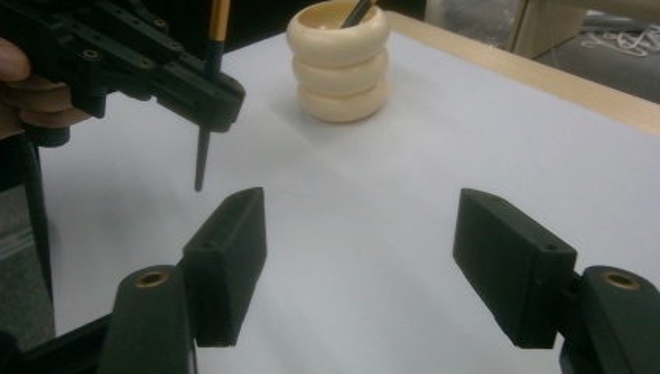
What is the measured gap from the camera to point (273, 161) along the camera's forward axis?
13.46 inches

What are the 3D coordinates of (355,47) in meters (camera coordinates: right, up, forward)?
(0.024, 0.128, 0.311)

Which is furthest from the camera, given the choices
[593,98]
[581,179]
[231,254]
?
[593,98]

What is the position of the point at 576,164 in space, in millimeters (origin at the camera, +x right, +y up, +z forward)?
(223, 20, 302)

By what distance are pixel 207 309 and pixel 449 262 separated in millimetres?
213

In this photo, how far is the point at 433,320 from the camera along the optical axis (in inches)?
8.69

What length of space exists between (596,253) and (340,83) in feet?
0.832

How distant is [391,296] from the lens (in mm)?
234

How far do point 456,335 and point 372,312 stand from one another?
5.4cm

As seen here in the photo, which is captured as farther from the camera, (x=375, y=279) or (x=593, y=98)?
(x=593, y=98)

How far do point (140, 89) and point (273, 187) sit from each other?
15.9 cm

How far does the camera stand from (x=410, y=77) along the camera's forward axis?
1.403 ft

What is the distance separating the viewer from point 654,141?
1.024 feet

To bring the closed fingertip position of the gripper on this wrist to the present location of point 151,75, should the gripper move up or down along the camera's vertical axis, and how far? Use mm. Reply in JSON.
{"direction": "up", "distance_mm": 63}

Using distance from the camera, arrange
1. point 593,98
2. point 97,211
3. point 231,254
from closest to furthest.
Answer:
1. point 231,254
2. point 97,211
3. point 593,98

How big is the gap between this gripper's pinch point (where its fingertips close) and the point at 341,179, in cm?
20.3

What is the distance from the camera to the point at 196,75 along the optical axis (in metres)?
0.184

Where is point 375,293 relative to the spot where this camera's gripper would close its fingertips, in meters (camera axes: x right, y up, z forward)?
(0.024, -0.068, 0.125)

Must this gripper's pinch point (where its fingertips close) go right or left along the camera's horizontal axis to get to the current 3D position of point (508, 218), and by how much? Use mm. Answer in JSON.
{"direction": "right", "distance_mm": 33}

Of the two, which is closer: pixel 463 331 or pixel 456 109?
pixel 463 331

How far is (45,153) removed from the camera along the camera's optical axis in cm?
38.7

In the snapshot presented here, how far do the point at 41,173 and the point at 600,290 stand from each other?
47.4 cm

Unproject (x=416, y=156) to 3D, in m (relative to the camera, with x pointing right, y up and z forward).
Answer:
(0.084, 0.029, 0.328)

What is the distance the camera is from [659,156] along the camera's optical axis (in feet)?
0.981

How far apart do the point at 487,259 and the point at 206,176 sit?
0.300 meters

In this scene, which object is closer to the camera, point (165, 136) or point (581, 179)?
point (581, 179)

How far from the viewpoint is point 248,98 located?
42.6cm
